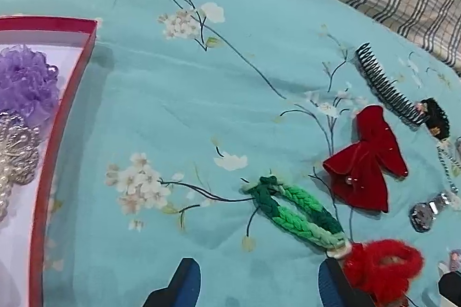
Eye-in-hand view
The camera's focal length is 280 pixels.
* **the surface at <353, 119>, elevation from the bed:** 2.2 centimetres.
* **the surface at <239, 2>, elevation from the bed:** 3.0 centimetres.
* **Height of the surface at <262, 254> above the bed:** 0.0 centimetres.
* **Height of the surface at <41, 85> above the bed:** 2.5 centimetres.
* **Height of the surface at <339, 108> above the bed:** 2.1 centimetres.
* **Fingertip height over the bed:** 5.9 centimetres.
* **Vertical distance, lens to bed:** 17.8 centimetres.
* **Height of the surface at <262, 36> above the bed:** 2.1 centimetres.
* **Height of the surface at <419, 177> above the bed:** 3.5 centimetres.
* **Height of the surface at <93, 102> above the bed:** 0.0 centimetres.
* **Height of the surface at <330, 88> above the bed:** 2.4 centimetres.
